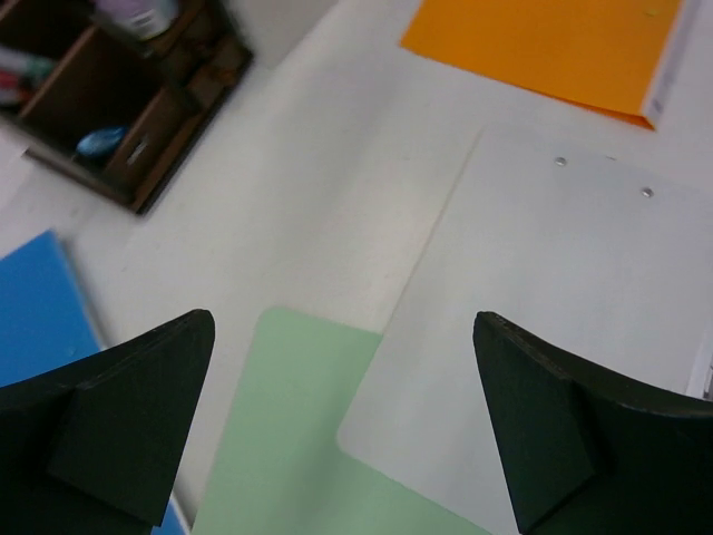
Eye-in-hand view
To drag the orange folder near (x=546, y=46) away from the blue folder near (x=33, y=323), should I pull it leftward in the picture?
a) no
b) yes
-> a
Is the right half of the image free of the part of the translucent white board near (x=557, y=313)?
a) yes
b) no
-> b
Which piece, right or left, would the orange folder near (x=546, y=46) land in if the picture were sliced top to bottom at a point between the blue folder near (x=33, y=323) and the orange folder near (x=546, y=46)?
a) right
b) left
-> a
